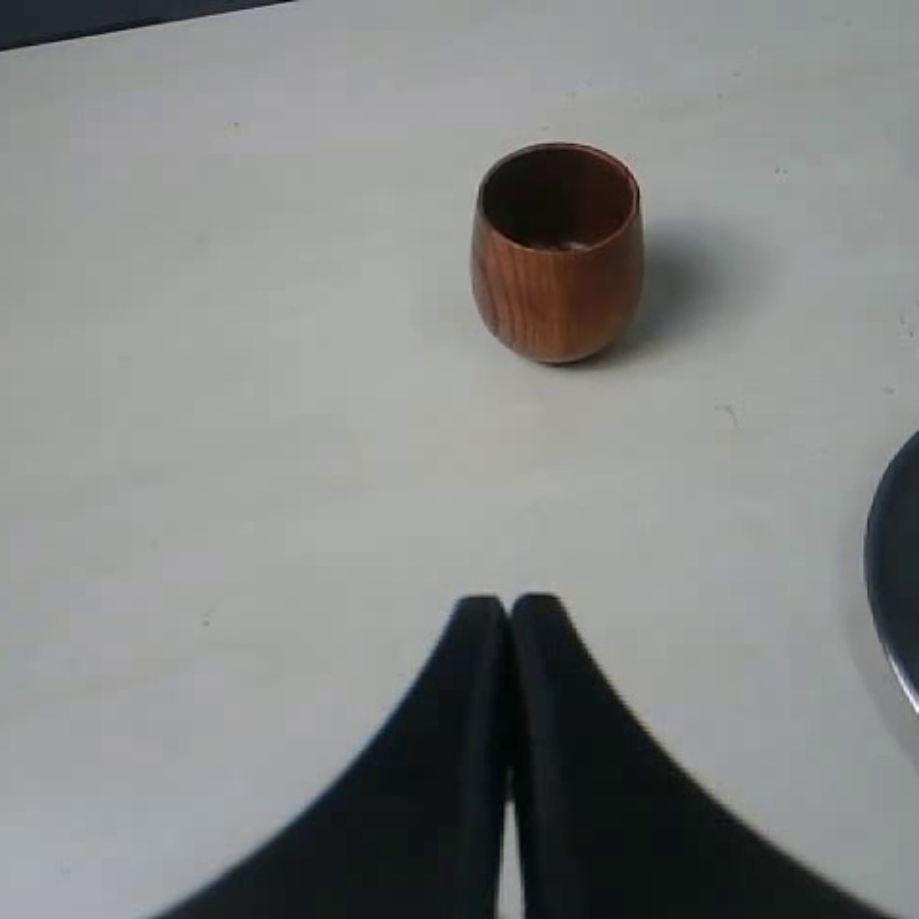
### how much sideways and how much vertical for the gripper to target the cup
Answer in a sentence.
To point right at the cup, I need to shift 0.8 inches to the right and 0.1 inches up.

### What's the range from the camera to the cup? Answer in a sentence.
The cup lies at roughly 14.2 inches from the camera.

